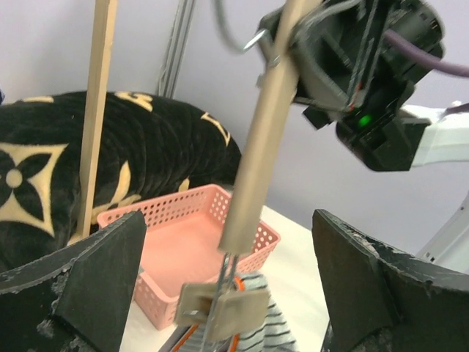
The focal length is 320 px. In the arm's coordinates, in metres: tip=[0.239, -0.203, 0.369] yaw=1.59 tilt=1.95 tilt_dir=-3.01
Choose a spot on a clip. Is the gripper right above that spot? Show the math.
Clip: pixel (222, 310)
Going straight down, the gripper lands at: (228, 216)
Gap right in the image ≈ 0.009 m
Gap up in the image ≈ -0.020 m
Image right, in the arm's axes = (cos(yaw), sin(yaw)) = (cos(1.59), sin(1.59)) = (-0.019, 1.000)
Image up, in the arm's axes = (-sin(yaw), cos(yaw)) = (-1.000, -0.019)
Move = gap right · image right + gap up · image up = 0.009 · (-0.019, 1.000) + (-0.020) · (-1.000, -0.019) = (0.020, 0.009) m
Target = tip + move = (0.239, -0.203) + (0.020, 0.009) = (0.259, -0.194) m
Length of the move = √(0.020² + 0.009²) = 0.022 m
Lined up (within 0.02 m)? 0.022 ≥ 0.02, so no
